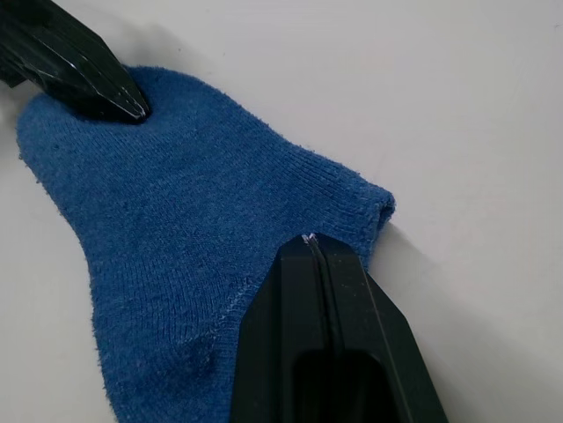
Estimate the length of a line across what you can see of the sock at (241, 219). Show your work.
Real size ≈ 8.7 cm
Opposite edges: (90, 273), (359, 177)
Size in the image = √((359 − 90)² + (273 − 177)²) = 286 px
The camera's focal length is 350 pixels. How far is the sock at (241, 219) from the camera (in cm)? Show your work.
Depth = focal length × real size ÷ size in the image = 350 × 8.7 ÷ 286 = 10.6 cm
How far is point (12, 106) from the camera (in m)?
0.171
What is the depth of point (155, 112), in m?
0.143
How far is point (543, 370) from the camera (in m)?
0.088
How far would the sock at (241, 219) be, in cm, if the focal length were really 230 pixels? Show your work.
Depth = focal length × real size ÷ size in the image = 230 × 8.7 ÷ 286 = 7.0 cm
